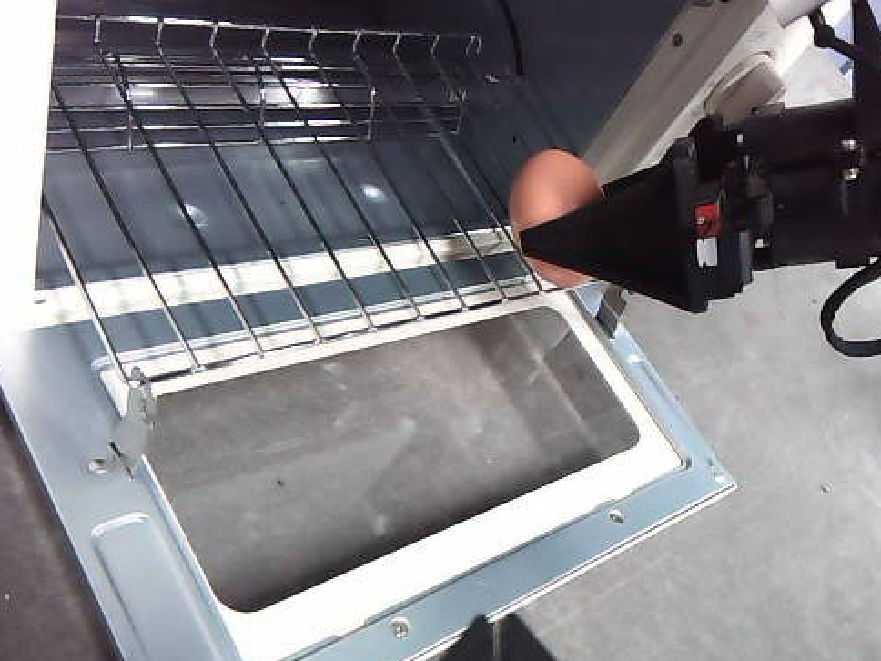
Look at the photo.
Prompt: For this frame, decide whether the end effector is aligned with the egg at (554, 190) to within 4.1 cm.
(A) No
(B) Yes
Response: (A)

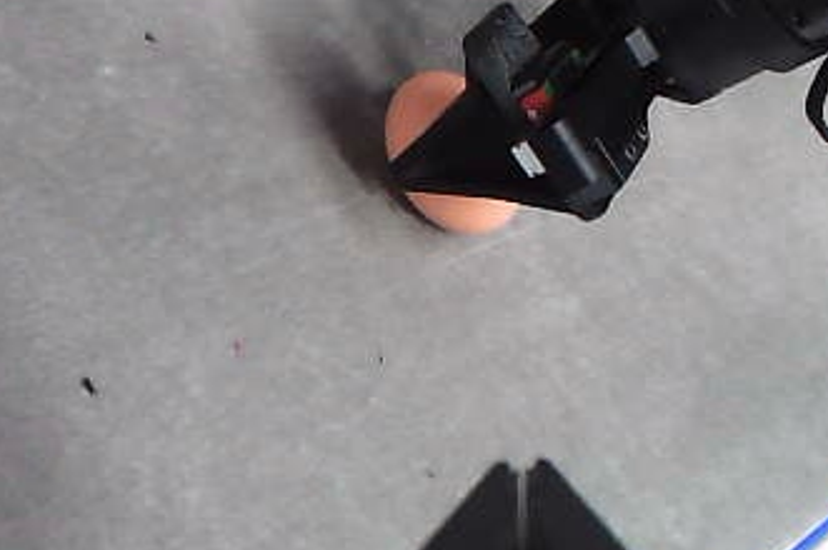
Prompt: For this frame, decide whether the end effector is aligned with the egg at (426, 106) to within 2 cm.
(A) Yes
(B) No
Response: (B)

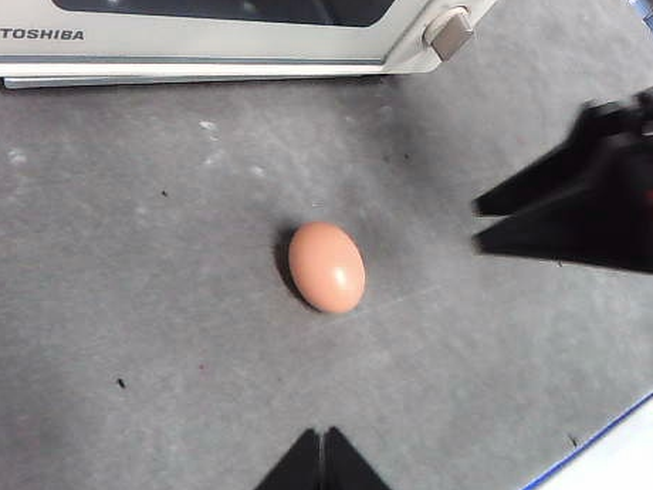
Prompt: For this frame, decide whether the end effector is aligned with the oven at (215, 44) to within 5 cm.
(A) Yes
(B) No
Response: (B)

